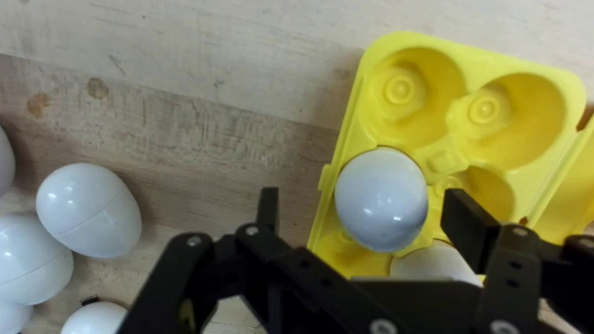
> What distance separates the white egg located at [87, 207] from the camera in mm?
185 millimetres from the camera.
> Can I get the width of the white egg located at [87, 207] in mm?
Somewhere near 61 millimetres.
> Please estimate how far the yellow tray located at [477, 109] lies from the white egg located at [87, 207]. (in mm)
They're about 216 millimetres apart.
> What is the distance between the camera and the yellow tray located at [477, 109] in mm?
It's about 181 millimetres away.
